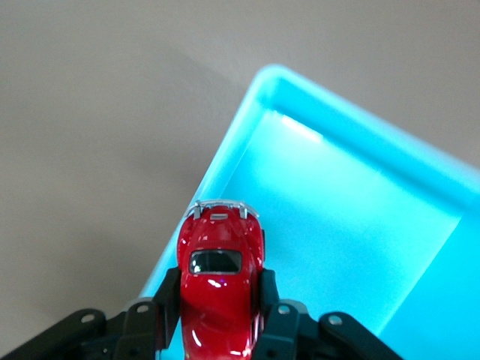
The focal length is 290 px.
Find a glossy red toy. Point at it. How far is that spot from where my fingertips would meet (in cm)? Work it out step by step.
Where the fingertips would meet: pixel (222, 286), depth ≈ 16.4 cm
Glossy red toy: pixel (220, 249), depth ≈ 13.9 cm
Ahead = object depth - fingertip depth = 13.9 - 16.4 = -2.5 cm
Right of the fingertips ≈ 0.1 cm
Down from the fingertips ≈ -2.7 cm
Straight-line distance = sqrt(ahead^2 + right^2 + down^2) = sqrt((-2.5)^2 + 0.1^2 + (-2.7)^2) = 3.7 cm
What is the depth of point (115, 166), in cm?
30.1
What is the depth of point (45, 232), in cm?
31.8
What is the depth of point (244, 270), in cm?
13.6
